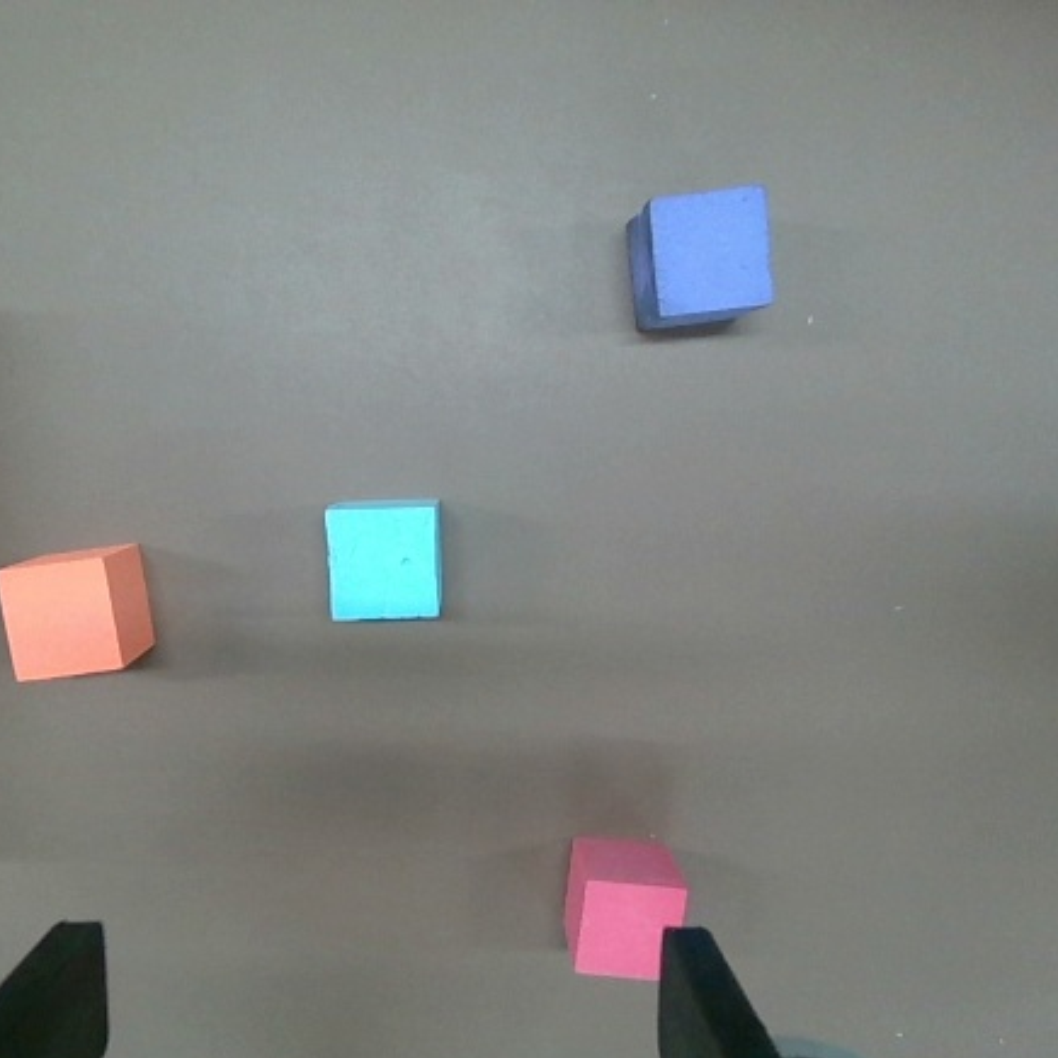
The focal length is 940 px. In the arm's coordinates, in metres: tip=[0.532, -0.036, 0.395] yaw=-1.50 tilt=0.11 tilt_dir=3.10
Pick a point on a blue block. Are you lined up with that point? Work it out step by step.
Blue block: at (382, 544)
Going straight down, the gripper lands at: (435, 583)
Gap right in the picture ≈ -0.028 m
Gap up in the picture ≈ 0.021 m
Picture right, in the arm's axes = (cos(yaw), sin(yaw)) = (cos(-1.50), sin(-1.50)) = (0.071, -0.997)
Picture up, in the arm's axes = (-sin(yaw), cos(yaw)) = (0.997, 0.071)
Move = gap right * picture right + gap up * picture up = -0.028 * (0.071, -0.997) + 0.021 * (0.997, 0.071) = (0.019, 0.029) m
New position = tip + move = (0.532, -0.036) + (0.019, 0.029) = (0.551, -0.007) m
Distance to move = sqrt(0.019^2 + 0.029^2) = 0.035 m
Lined up (within 0.02 m)? 0.035 >= 0.02, so no
